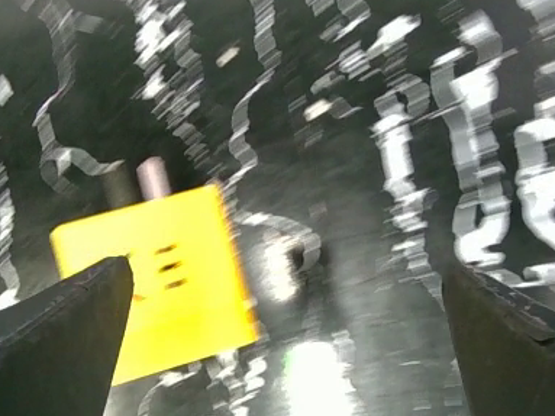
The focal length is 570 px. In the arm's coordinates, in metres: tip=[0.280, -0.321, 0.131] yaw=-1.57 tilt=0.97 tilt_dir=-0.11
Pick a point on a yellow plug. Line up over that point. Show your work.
Yellow plug: at (192, 313)
Where the gripper would land: (251, 272)
Offset right in the picture ≈ -0.025 m
Offset up in the picture ≈ -0.013 m
Picture right, in the arm's axes = (cos(yaw), sin(yaw)) = (cos(-1.57), sin(-1.57)) = (0.001, -1.000)
Picture up, in the arm's axes = (-sin(yaw), cos(yaw)) = (1.000, 0.001)
Move = offset right × picture right + offset up × picture up = -0.025 × (0.001, -1.000) + (-0.013) × (1.000, 0.001) = (-0.013, 0.025) m
New position = tip + move = (0.280, -0.321) + (-0.013, 0.025) = (0.267, -0.296) m
Distance to move = √((-0.013)² + 0.025²) = 0.028 m
Lined up before the move (within 0.02 m)? 0.028 ≥ 0.02, so no
